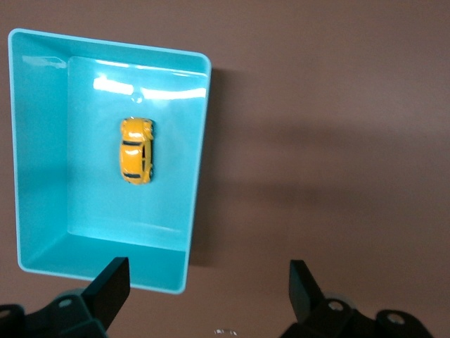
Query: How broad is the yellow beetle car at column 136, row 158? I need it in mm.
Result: roughly 46 mm
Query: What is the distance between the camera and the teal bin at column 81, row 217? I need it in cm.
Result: roughly 47.2 cm
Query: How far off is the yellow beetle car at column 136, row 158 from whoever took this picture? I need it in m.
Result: roughly 0.412 m
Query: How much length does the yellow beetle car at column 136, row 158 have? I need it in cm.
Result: roughly 10.3 cm
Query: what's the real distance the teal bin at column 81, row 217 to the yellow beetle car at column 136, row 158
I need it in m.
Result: roughly 0.165 m
